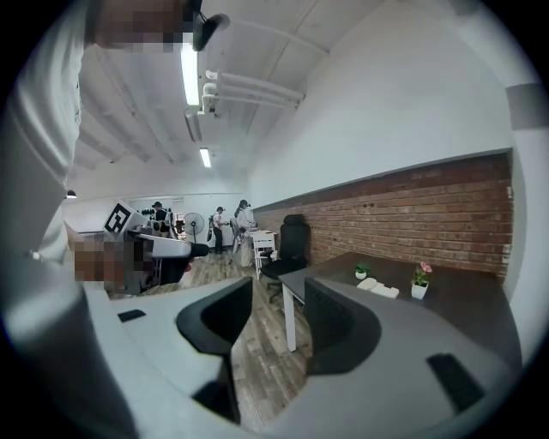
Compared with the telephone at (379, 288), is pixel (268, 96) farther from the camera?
yes
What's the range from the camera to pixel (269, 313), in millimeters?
It's roughly 1328mm from the lens.
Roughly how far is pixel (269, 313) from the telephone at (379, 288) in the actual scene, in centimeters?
approx 134.6cm
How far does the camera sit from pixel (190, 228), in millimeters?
That's 3979mm.
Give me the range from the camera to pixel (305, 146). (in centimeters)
About 154.8cm from the camera.
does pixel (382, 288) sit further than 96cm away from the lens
no
